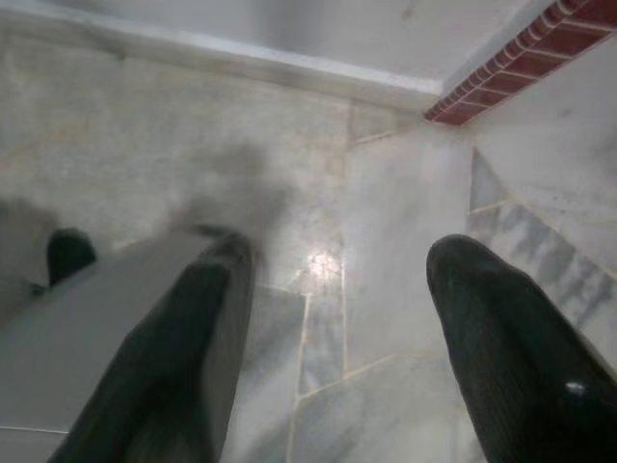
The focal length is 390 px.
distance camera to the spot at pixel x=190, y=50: 0.57 m
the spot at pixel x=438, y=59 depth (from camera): 0.49 m
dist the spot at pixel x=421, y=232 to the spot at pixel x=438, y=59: 0.28 m
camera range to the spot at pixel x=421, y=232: 0.66 m
